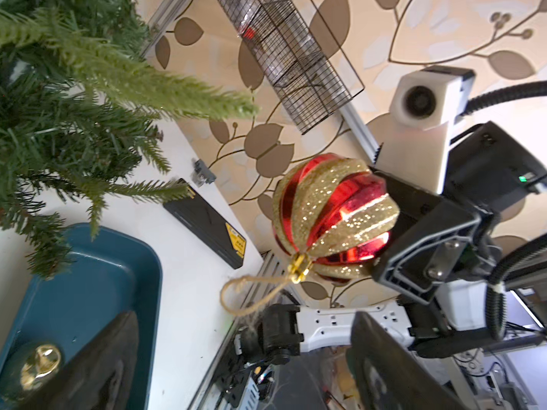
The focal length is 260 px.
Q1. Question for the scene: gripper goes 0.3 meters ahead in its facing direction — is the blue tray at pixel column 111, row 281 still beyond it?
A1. No.

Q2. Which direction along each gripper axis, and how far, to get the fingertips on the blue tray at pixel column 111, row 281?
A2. Left: 0.212 meters, down: 0.232 meters and forward: 0.233 meters.

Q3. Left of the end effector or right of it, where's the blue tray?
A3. Left.

